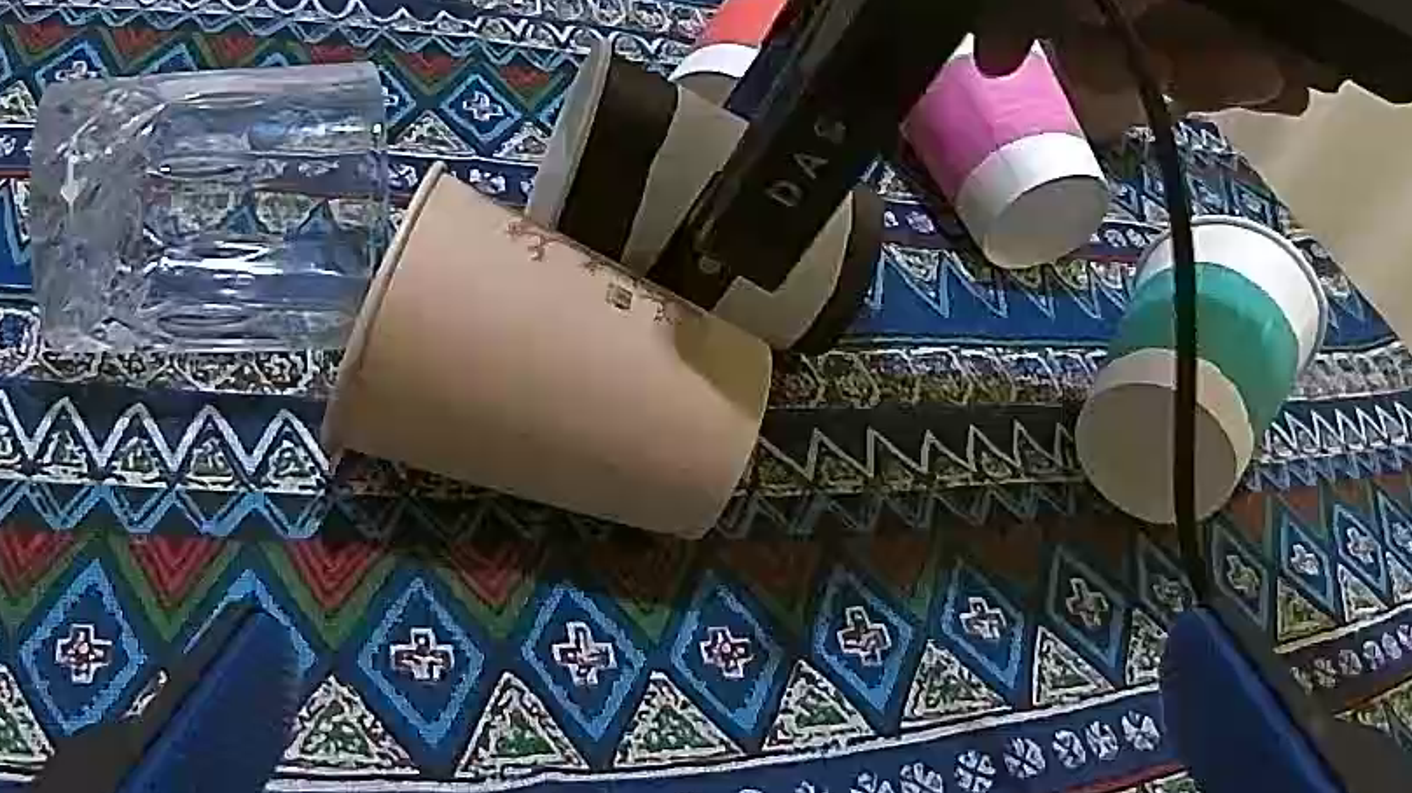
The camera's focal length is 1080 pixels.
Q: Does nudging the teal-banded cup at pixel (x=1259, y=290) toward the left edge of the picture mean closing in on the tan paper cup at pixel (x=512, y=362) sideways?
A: yes
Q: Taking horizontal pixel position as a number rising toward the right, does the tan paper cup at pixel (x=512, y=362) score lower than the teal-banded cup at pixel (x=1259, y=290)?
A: yes
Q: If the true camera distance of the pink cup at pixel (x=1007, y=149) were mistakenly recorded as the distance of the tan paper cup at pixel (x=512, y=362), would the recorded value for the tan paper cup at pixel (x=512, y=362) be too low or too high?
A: too high
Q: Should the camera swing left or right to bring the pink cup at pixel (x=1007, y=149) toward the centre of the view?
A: right
